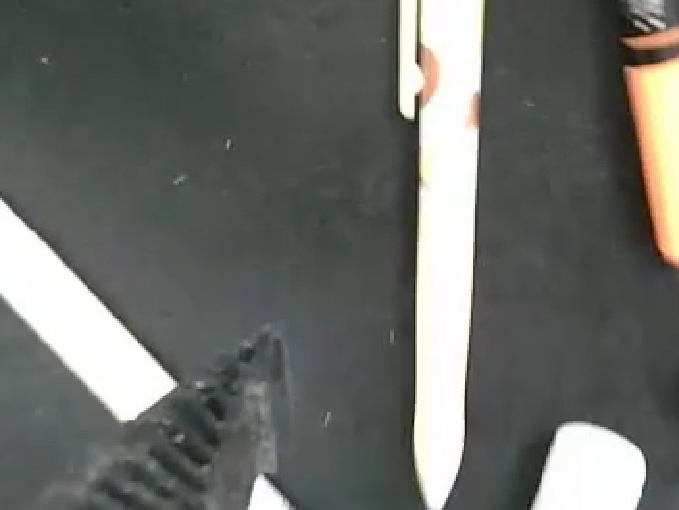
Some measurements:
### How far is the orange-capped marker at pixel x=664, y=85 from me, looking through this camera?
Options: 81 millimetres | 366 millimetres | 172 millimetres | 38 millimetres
172 millimetres

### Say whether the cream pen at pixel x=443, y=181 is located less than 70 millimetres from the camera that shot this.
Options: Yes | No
No

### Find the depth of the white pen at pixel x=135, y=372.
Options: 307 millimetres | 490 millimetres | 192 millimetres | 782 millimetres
192 millimetres

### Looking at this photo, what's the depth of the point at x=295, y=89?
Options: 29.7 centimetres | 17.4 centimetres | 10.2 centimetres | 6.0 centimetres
17.4 centimetres

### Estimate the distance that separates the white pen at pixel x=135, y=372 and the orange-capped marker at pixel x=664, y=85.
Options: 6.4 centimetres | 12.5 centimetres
12.5 centimetres

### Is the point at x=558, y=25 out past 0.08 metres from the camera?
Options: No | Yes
Yes

